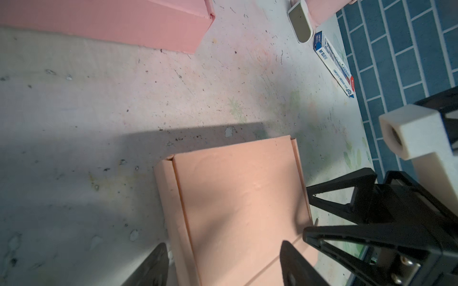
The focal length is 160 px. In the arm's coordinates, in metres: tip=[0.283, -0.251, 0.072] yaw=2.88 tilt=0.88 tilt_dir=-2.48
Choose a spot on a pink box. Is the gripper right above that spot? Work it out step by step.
Pink box: at (159, 24)
Where the gripper would land: (205, 241)
Error right in the image: about -0.035 m
Error up in the image: about 0.155 m
Image right, in the arm's axes = (cos(yaw), sin(yaw)) = (cos(2.88), sin(2.88)) = (-0.966, 0.259)
Image up, in the arm's axes = (-sin(yaw), cos(yaw)) = (-0.259, -0.966)
Move = error right * image right + error up * image up = -0.035 * (-0.966, 0.259) + 0.155 * (-0.259, -0.966) = (-0.006, -0.159) m
New position = tip + move = (0.283, -0.251) + (-0.006, -0.159) = (0.277, -0.410) m
Length of the move = sqrt((-0.006)^2 + (-0.159)^2) = 0.159 m
Lined up (within 0.02 m)? 0.159 >= 0.02, so no
